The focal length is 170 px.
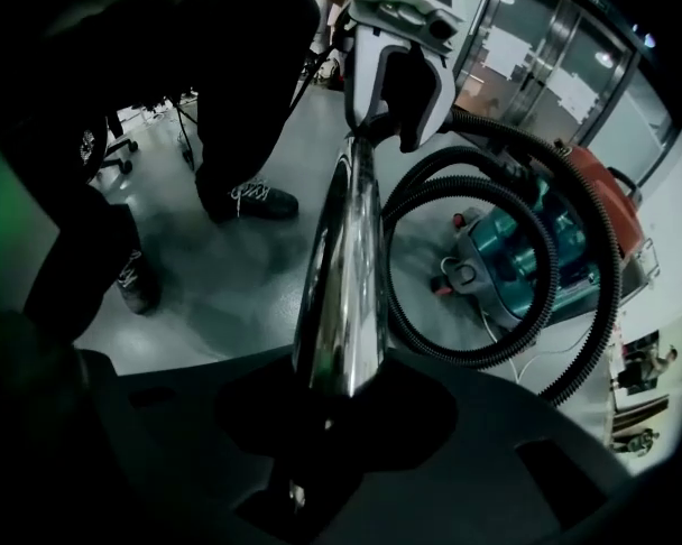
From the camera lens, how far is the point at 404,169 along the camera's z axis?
0.678 meters

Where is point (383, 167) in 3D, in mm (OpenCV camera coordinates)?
(187, -459, 657)

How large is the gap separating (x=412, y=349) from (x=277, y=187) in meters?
0.573

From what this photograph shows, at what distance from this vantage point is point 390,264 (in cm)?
42.8

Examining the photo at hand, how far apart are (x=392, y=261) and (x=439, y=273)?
0.142 meters

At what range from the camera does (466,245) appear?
15.30 inches

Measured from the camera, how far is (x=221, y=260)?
354mm

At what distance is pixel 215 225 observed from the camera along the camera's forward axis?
0.392 meters

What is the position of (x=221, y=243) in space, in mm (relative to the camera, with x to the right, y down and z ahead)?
(-302, -69, 372)

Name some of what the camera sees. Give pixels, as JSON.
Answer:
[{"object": "chrome tube", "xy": [344, 284]}, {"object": "hose", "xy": [540, 267]}]

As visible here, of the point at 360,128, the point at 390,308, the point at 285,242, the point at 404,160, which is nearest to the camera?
the point at 360,128

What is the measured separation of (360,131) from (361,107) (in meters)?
0.020

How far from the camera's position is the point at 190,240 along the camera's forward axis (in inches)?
14.19

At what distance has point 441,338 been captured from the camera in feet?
1.172

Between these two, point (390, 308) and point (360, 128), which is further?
point (390, 308)

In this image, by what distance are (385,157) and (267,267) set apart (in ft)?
2.471

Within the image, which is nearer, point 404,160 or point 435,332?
point 435,332

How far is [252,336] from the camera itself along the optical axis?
11.77 inches
